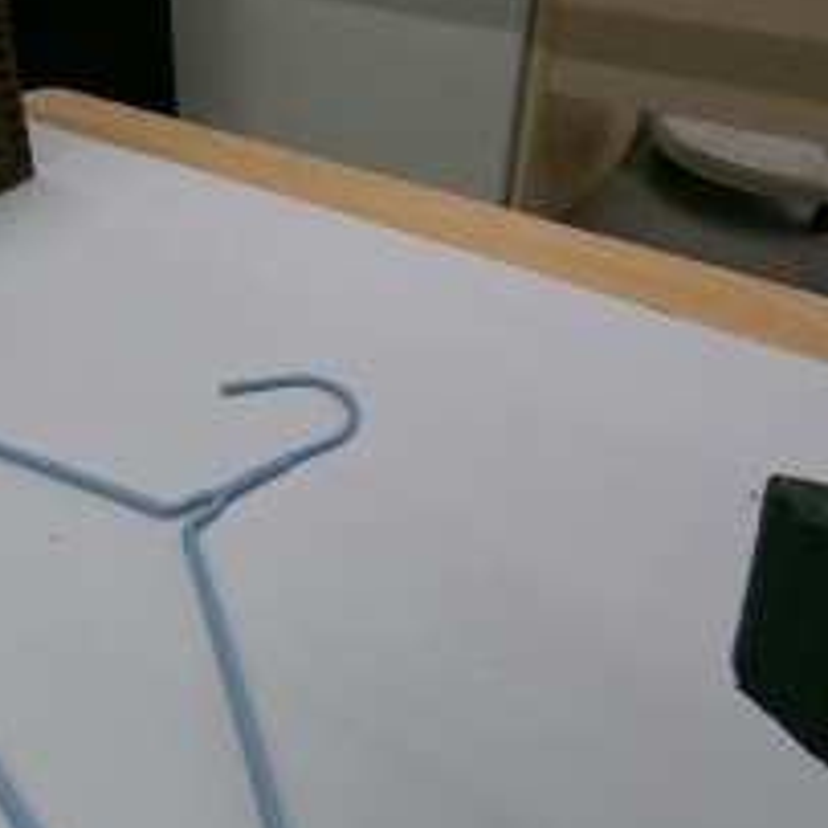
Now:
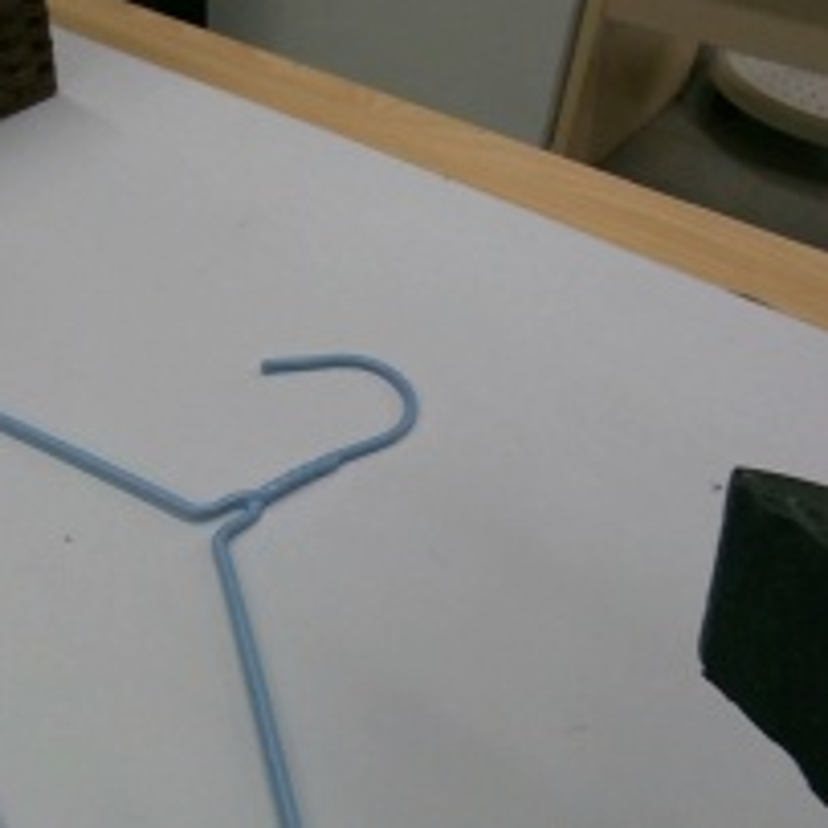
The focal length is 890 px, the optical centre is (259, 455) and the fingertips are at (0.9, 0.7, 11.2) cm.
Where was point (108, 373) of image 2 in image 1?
[85, 402]
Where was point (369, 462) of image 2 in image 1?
[320, 462]
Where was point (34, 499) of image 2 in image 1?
[23, 508]
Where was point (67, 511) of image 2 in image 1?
[52, 516]
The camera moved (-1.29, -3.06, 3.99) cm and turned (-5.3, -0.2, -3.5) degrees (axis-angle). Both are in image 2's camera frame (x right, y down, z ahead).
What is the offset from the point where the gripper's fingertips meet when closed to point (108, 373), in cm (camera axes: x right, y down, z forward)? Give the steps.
In image 1: (85, 402)
Lens distortion: small
With the camera's turn undone = (85, 402) rotated by (5.3, 0.2, 3.5) degrees = (93, 308)
Disparity in y = 308 - 373 = -65 px
Pixels from centre = 308 - 455 = -147 px
Depth = (focal length * move down - pixels from centre * move ahead) / disparity = (890 * (-3.06) - (-147) * 3.99) / (-65) = (-2723.4 - (-586.53)) / (-65) = -2136.87 / (-65) = 32.9 cm
Right of the camera = (x - centre x) * depth / focal length = (108 - 259) * 32.9 / 890 = -5.6 cm
Down from the camera = (y - centre y) * depth / focal length = (373 - 455) * 32.9 / 890 = -3.0 cm
Offset = (right, down, depth) - fingertips = (-5.6, -3.0, 32.9) - (0.9, 0.7, 11.2) = (-6.5, -3.7, 21.7) cm
Between the fingers? no
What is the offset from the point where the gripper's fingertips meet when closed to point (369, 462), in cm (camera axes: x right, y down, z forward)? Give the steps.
In image 1: (320, 462)
Lens distortion: small
With the camera's turn undone = (320, 462) rotated by (5.3, 0.2, 3.5) degrees = (325, 383)
Disparity in y = 383 - 462 = -79 px
Pixels from centre = 383 - 455 = -72 px
Depth = (focal length * move down - pixels from centre * move ahead) / disparity = (890 * (-3.06) - (-72) * 3.99) / (-79) = (-2723.4 - (-287.28)) / (-79) = -2436.12 / (-79) = 30.8 cm
Right of the camera = (x - centre x) * depth / focal length = (369 - 259) * 30.8 / 890 = 3.8 cm
Down from the camera = (y - centre y) * depth / focal length = (462 - 455) * 30.8 / 890 = 0.2 cm
Offset = (right, down, depth) - fingertips = (3.8, 0.2, 30.8) - (0.9, 0.7, 11.2) = (2.9, -0.5, 19.6) cm
Between the fingers? no
